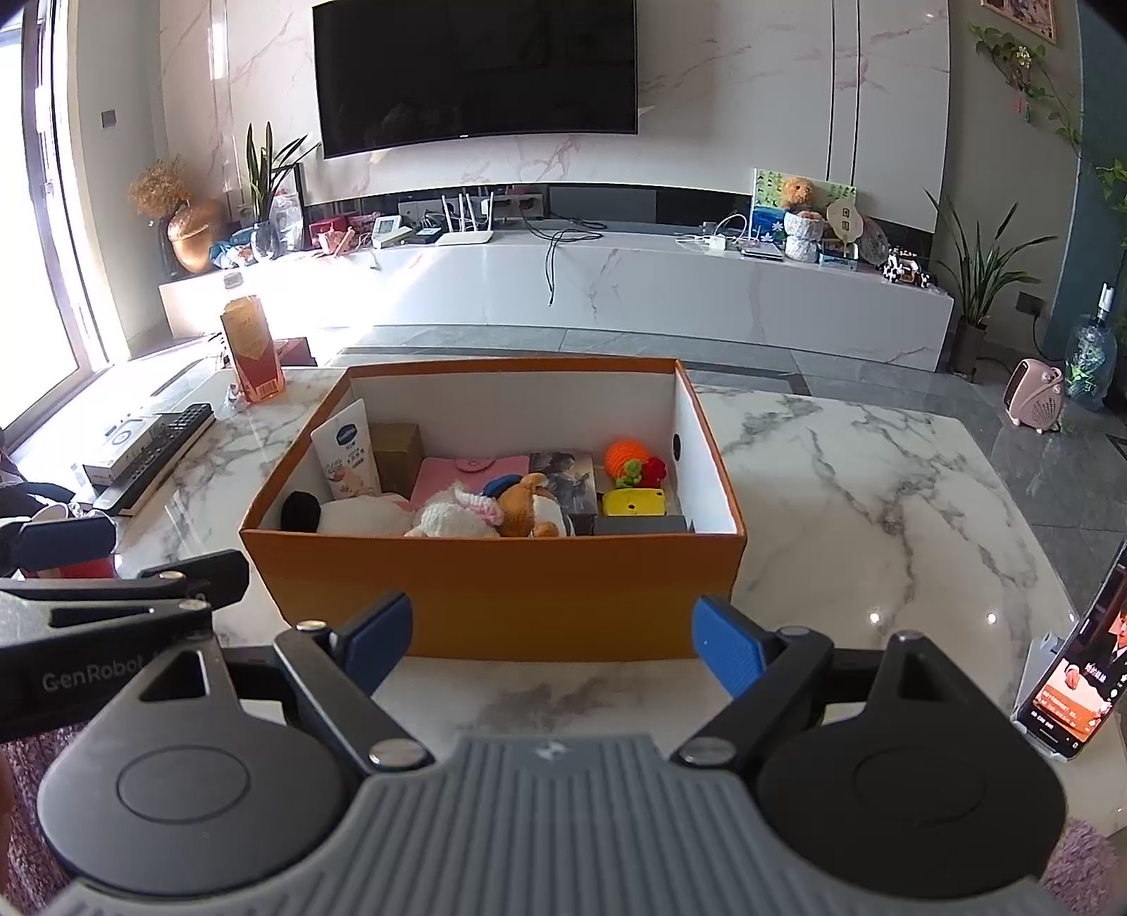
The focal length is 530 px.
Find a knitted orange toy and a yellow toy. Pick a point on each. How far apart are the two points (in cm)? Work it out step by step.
Knitted orange toy: at (624, 459), depth ≈ 45.4 cm
Yellow toy: at (634, 502), depth ≈ 43.1 cm
Offset across the image ≈ 3.7 cm
Depth offset = 45.4 − 43.1 = 2.3 cm
Distance = √(offset across the image² + depth offset²) = √(3.7² + 2.3²) = 4.4 cm
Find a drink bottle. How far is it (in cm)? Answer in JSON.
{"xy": [252, 353], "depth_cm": 60.3}
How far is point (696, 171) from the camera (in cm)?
159.7
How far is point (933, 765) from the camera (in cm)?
4.6
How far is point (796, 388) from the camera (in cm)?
146.1
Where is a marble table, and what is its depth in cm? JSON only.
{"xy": [881, 508], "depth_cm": 44.4}
